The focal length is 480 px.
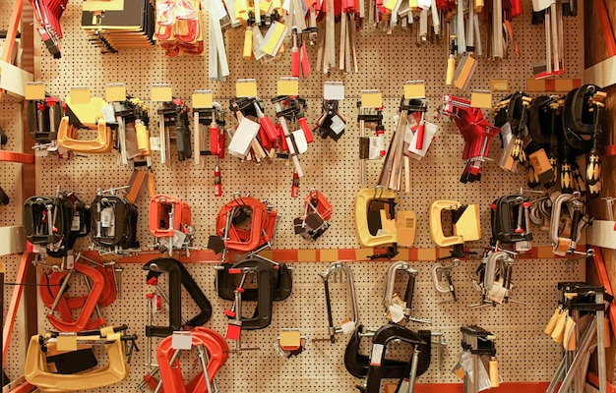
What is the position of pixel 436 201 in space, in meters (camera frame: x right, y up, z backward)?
(0.80, -0.03, -3.01)

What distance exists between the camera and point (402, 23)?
291cm

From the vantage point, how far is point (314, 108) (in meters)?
3.12

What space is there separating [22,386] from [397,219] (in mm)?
2527

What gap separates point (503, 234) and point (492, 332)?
69cm

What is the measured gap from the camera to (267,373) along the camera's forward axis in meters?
3.12

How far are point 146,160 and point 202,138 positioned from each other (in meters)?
0.39

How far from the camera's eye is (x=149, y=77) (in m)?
3.12

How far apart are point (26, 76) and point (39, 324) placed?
62.4 inches

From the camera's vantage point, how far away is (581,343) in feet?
9.60

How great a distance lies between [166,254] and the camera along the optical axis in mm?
3111

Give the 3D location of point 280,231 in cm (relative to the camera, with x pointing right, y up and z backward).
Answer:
(-17, -22, -312)

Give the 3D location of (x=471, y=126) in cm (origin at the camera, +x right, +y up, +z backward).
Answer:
(99, 43, -294)

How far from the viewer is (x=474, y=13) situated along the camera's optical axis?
9.57ft

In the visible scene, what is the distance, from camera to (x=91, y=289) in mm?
3102

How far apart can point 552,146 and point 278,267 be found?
5.97 feet

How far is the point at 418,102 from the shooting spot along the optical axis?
2.96 meters

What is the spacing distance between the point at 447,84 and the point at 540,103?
1.84 ft
